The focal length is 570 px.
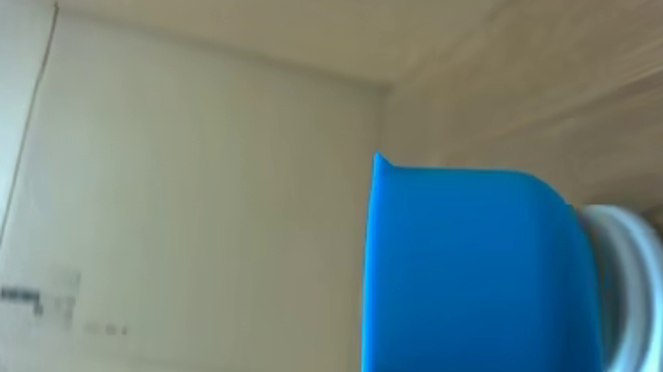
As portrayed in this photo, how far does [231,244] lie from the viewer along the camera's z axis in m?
1.11

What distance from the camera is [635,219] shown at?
1.168ft

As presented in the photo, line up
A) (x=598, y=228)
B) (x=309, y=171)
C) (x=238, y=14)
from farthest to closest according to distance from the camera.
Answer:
(x=309, y=171), (x=238, y=14), (x=598, y=228)

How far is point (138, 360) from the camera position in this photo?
108.1 cm

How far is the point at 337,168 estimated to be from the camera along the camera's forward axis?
1162 mm

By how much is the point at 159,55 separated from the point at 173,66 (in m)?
0.03

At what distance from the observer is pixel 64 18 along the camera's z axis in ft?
3.43

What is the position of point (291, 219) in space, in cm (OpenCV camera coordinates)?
(-7.5, 6.7, 113.5)

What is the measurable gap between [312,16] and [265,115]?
0.30 meters

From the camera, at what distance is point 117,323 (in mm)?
1073

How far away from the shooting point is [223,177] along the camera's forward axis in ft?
3.64

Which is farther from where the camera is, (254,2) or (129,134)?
(129,134)

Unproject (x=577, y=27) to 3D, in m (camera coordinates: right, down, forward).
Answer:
(0.221, -0.142, 0.502)

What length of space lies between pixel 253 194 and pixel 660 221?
846mm

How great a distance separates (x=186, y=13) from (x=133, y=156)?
0.28 meters

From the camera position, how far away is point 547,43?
0.55 meters

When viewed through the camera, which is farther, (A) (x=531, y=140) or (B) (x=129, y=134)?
(B) (x=129, y=134)

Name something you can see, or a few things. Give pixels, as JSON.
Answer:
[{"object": "bowl", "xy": [485, 335]}]
